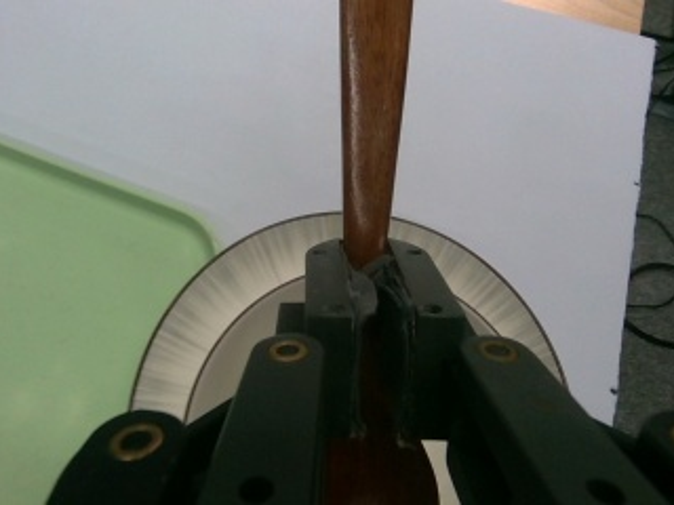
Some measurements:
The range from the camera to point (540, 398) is 2.5 in.
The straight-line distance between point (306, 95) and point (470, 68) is 4.3 in.
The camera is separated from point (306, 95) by 11.2 in.
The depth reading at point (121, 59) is 11.5 in.
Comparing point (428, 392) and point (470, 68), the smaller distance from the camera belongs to point (428, 392).
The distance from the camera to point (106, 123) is 10.7 in.
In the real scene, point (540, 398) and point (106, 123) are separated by 11.2 in, point to point.
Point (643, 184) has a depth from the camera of 41.2 in.
